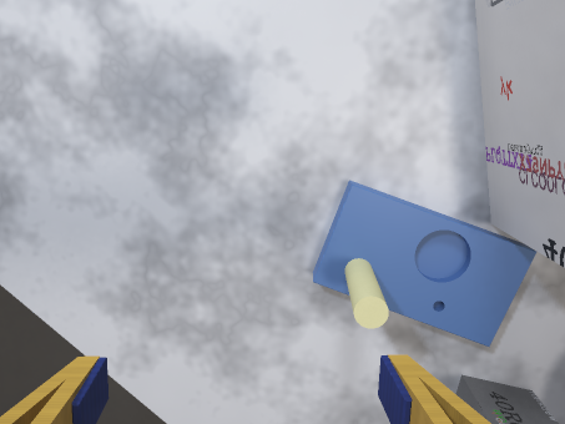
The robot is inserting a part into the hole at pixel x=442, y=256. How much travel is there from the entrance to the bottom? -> 0.6 centimetres
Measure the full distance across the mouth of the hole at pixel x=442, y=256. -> 3.0 centimetres
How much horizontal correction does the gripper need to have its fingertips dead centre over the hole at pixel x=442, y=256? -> 9.0 centimetres
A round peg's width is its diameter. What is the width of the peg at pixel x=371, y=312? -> 1.5 centimetres
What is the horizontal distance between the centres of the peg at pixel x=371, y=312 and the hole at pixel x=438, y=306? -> 5.0 centimetres
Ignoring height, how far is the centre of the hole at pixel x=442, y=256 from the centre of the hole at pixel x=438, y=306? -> 2.9 centimetres
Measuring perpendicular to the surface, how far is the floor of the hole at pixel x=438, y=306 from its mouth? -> 0.5 centimetres
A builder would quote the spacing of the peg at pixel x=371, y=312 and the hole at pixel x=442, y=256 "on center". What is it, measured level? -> 4.7 centimetres
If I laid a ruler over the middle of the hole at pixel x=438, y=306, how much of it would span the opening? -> 0.6 centimetres
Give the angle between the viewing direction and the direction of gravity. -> 13 degrees
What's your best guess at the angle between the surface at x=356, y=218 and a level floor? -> 0 degrees
